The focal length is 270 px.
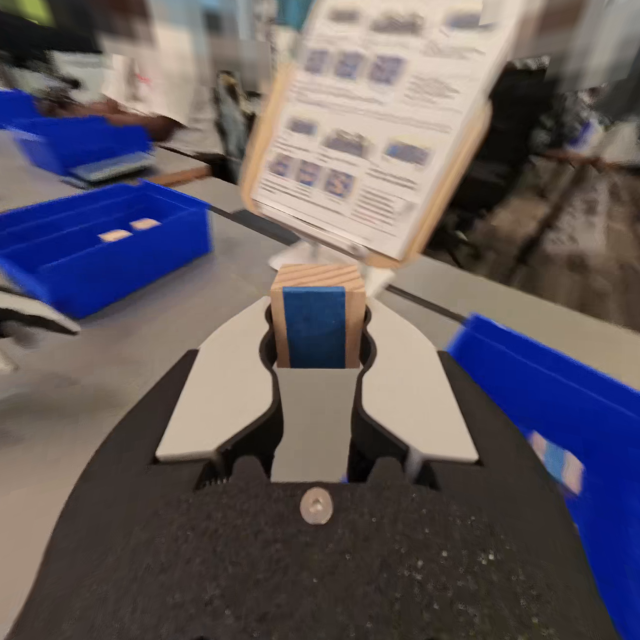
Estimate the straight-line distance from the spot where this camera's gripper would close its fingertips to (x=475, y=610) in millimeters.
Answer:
119

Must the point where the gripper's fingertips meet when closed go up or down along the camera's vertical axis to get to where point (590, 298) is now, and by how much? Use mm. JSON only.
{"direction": "up", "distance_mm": 133}

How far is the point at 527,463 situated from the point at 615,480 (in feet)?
1.163

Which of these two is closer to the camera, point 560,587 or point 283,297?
point 560,587

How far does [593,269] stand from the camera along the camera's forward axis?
2025 mm

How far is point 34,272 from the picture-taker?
0.486m

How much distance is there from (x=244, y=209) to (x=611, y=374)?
0.838 meters

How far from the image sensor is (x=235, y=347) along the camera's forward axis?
92 millimetres

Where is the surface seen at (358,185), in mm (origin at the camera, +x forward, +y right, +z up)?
(376, 54, 189)

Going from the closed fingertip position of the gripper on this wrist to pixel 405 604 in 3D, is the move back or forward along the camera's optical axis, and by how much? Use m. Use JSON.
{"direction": "back", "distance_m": 0.105}

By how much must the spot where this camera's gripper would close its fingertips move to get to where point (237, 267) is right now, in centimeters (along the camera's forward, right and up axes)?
(40.8, -16.9, 9.9)

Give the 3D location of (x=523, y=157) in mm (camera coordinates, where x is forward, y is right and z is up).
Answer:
(1362, 1032, 823)

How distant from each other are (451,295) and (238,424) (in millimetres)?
545

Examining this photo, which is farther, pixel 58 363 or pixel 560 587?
pixel 58 363

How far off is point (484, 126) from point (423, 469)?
38.9 cm

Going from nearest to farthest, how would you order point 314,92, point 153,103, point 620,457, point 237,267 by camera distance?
point 620,457 < point 314,92 < point 237,267 < point 153,103

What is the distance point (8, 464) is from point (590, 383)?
24.08 inches

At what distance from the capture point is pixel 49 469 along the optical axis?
0.899 feet

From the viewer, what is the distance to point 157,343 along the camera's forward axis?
0.397m

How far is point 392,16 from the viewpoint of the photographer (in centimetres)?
34.6

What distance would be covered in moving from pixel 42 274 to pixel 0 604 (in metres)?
0.330

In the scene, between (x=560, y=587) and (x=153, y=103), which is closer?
(x=560, y=587)

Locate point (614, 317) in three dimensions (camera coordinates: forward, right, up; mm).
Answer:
(1620, 1775, 13)

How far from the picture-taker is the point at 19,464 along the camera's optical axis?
275 mm

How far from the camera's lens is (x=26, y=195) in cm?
66.6

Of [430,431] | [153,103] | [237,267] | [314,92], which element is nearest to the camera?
[430,431]

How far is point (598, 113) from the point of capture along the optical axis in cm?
109.2
